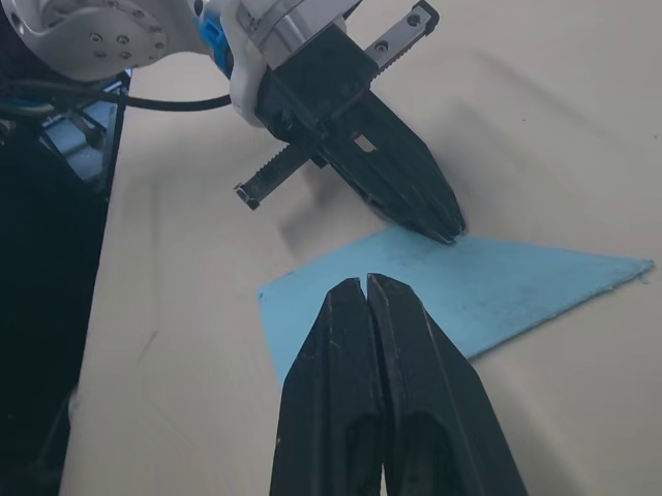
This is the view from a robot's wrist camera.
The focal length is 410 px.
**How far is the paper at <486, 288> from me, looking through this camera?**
16 centimeters

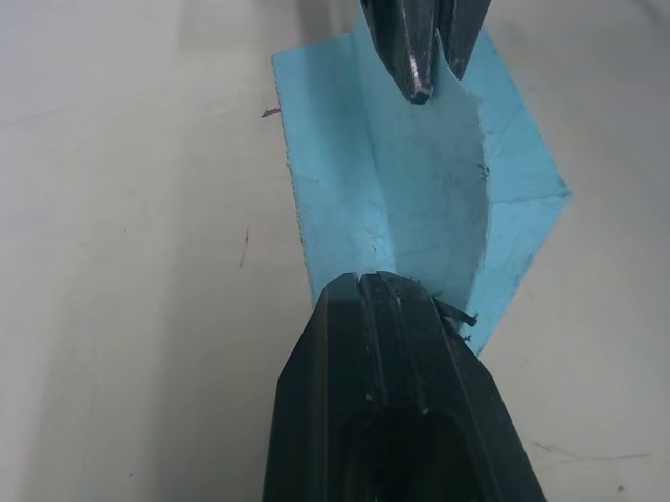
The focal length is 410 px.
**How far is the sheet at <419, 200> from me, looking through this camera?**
10 centimeters

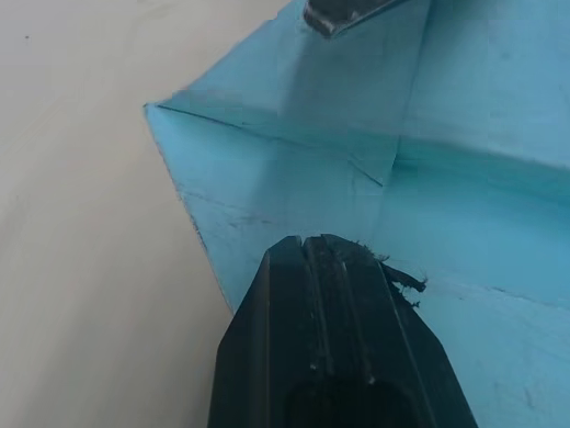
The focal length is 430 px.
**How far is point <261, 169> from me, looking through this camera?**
11 centimeters

